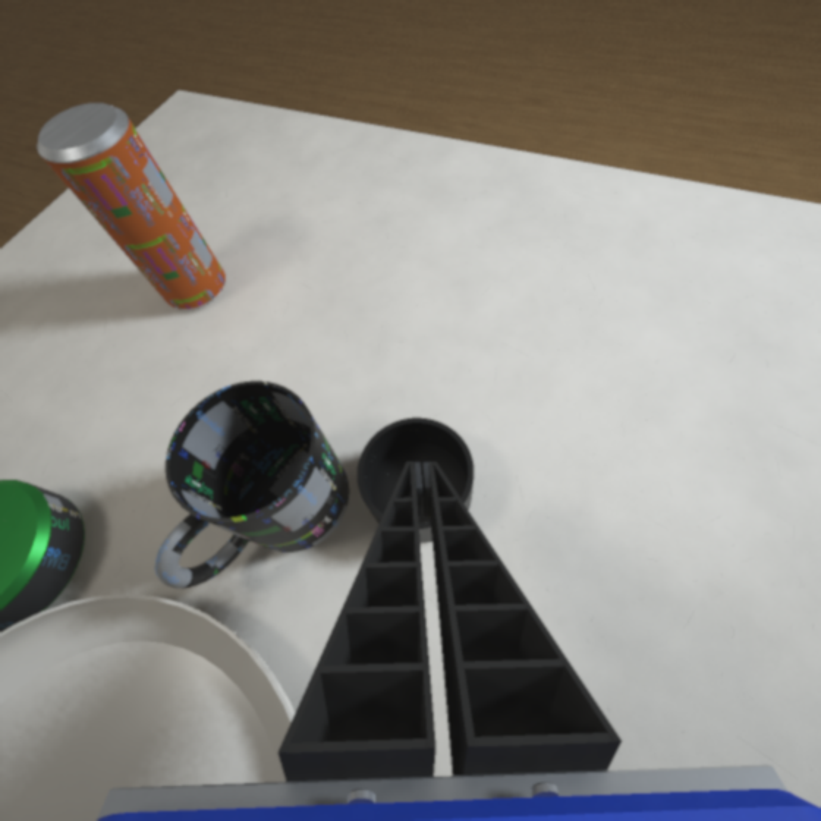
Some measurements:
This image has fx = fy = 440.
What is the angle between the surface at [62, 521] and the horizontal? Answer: around 90°
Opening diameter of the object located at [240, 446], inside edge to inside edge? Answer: around 69 millimetres
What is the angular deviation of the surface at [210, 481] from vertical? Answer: around 1°
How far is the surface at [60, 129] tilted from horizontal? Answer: around 0°
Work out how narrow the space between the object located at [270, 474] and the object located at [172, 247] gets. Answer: around 148 millimetres
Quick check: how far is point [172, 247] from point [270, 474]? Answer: around 175 millimetres
